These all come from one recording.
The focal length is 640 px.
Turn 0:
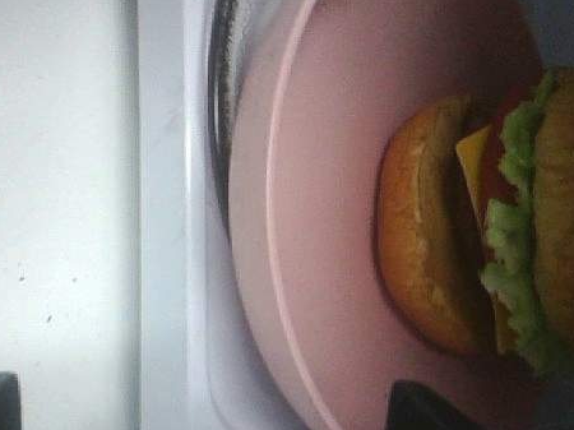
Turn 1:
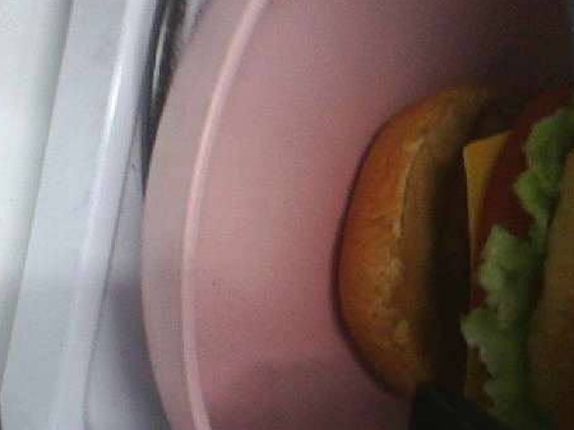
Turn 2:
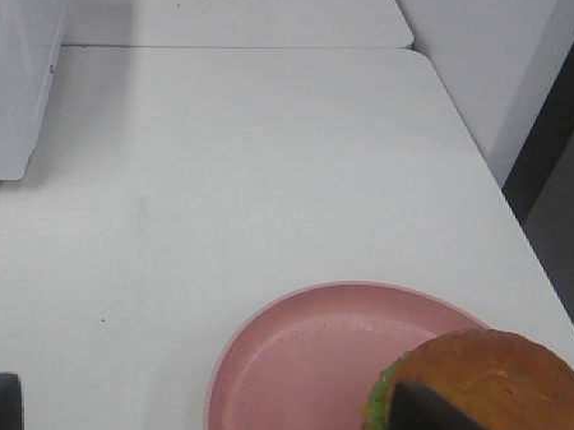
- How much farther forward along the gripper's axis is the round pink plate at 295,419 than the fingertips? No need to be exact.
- roughly 22 cm
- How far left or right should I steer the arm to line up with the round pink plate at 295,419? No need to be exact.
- 5 cm to the right
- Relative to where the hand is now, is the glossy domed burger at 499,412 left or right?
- right
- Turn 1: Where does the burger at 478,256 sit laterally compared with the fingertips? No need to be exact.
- 7 cm to the right
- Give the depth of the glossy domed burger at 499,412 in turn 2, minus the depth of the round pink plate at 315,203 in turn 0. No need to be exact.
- 6 cm
